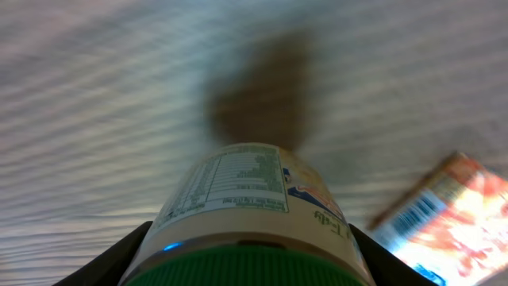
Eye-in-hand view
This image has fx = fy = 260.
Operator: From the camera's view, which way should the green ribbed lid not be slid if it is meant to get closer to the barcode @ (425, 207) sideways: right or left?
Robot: left
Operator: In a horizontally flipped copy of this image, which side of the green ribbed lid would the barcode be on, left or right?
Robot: left
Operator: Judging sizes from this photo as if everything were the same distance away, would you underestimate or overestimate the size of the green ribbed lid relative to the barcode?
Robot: overestimate
